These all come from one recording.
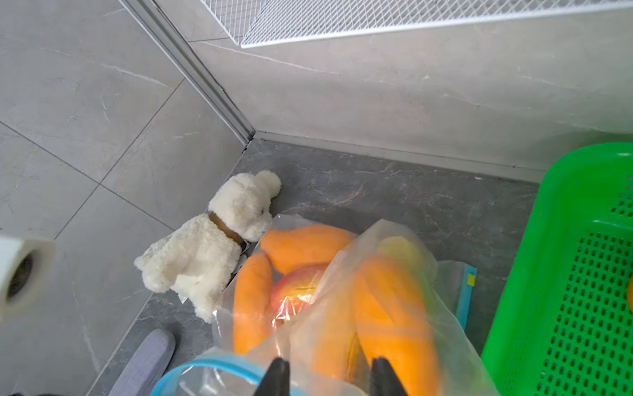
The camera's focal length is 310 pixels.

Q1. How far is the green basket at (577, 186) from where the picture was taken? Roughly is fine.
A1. 308 millimetres

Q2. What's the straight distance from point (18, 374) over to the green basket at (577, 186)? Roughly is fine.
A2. 874 millimetres

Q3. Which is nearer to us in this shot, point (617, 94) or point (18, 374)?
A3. point (617, 94)

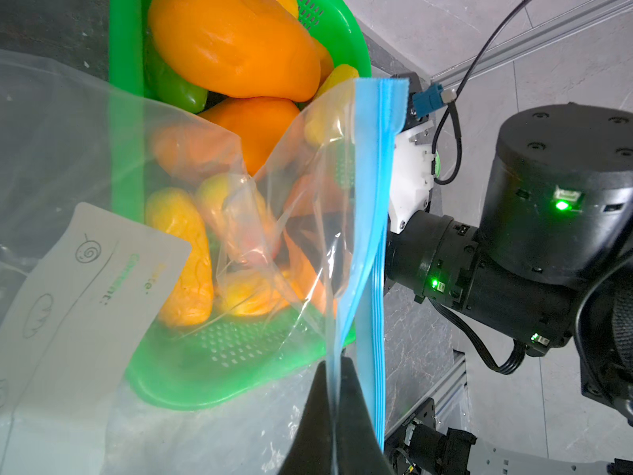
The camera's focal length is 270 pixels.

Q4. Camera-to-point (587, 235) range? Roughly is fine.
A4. 106 millimetres

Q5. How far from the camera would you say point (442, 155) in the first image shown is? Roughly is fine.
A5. 495 millimetres

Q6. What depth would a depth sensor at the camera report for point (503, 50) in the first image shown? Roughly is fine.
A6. 313 millimetres

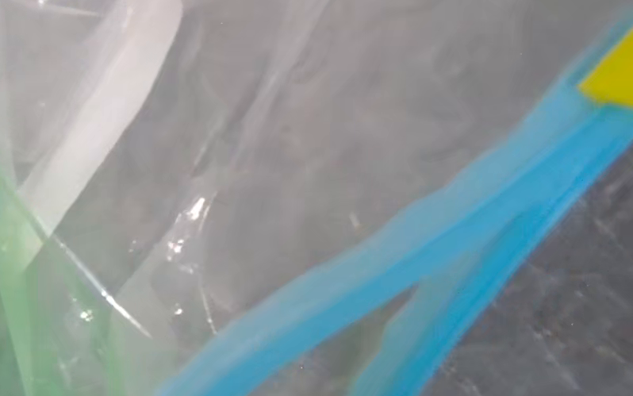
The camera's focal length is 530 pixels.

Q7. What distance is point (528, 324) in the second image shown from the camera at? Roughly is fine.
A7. 144 millimetres

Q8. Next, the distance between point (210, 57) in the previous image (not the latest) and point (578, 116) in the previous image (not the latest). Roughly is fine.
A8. 227 millimetres

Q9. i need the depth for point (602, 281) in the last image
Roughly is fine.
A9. 181 millimetres

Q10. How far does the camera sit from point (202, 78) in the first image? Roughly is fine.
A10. 681 millimetres

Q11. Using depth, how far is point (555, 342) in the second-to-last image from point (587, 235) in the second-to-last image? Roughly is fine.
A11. 68 millimetres

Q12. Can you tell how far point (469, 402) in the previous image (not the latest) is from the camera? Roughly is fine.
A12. 764 millimetres

